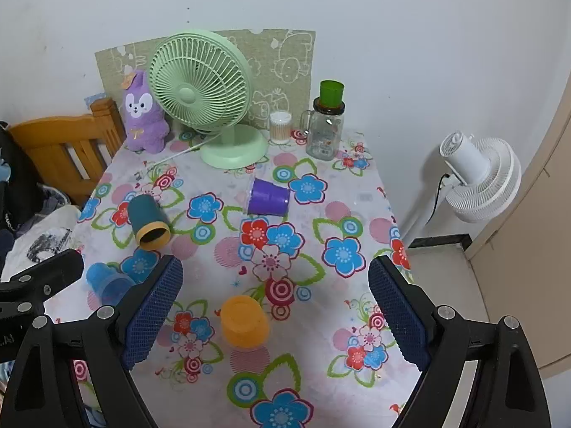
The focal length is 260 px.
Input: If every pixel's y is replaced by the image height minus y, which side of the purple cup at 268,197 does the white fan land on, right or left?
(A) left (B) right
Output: B
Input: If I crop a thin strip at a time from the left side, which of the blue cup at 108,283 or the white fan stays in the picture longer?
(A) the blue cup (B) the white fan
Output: B
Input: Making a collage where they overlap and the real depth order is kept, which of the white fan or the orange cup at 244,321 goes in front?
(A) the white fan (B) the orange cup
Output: B
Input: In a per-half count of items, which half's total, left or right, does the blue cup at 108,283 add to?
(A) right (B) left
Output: B
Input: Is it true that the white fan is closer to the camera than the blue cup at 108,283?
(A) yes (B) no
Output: B
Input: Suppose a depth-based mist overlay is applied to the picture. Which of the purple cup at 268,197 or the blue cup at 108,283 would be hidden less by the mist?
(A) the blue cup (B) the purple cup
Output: A
